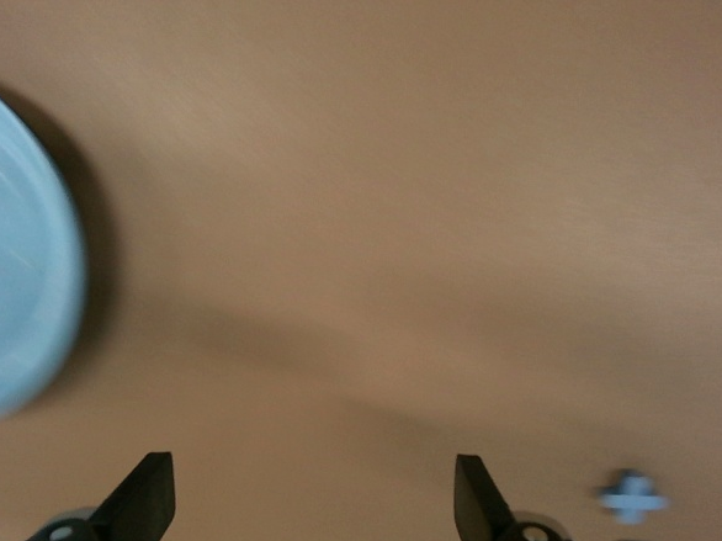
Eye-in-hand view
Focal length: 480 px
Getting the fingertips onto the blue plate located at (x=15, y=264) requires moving 17.4 cm left, 7.4 cm up and 10.7 cm forward.
